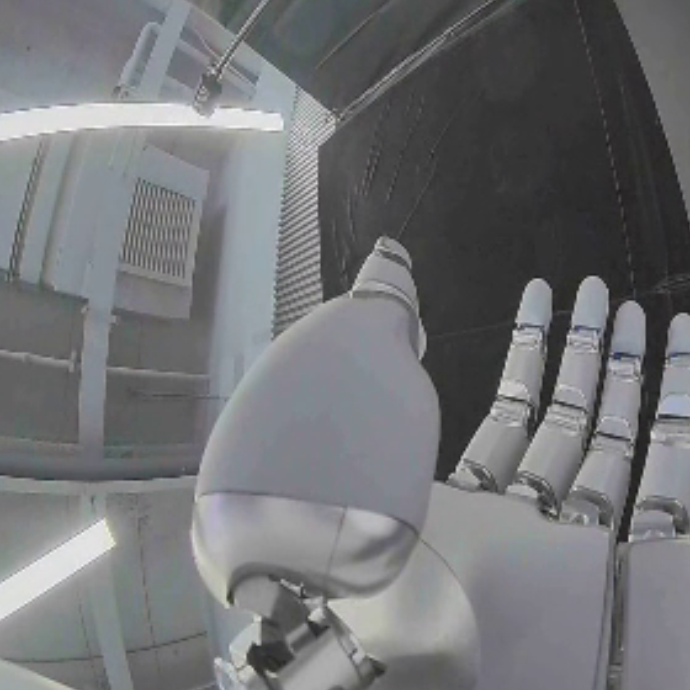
The offset in depth of the spot at (203, 220) relative to the spot at (570, 102) is 1.652 m.
The camera sees the spot at (437, 50) at a depth of 0.922 m.
In this image, the depth of the spot at (425, 102) is roughly 0.970 m.
In this photo, of the spot at (341, 75) and the spot at (415, 190), the more distant one is the spot at (341, 75).
The depth of the spot at (499, 60) is 0.730 m.
The real-world distance between the spot at (499, 60) and the spot at (415, 190) is approximately 0.421 m.
